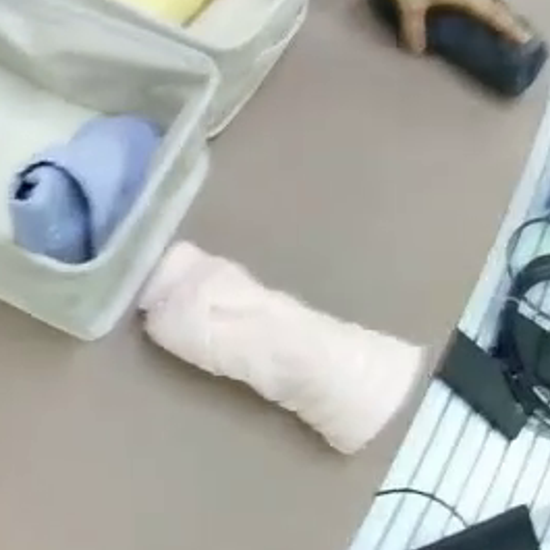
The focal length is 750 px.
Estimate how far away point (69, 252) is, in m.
0.533
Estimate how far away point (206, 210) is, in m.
0.671
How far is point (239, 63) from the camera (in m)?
0.598
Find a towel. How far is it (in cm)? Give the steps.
Position in the image: (343, 374)
Edge pixels: (149, 284), (399, 409)
Apparent span = sqrt((399 - 149)**2 + (409 - 284)**2) = 280 px
Physical span ~ 22.2 cm
Distance = focal length * physical span / apparent span = 750 * 22.2 / 280 = 59.5 cm
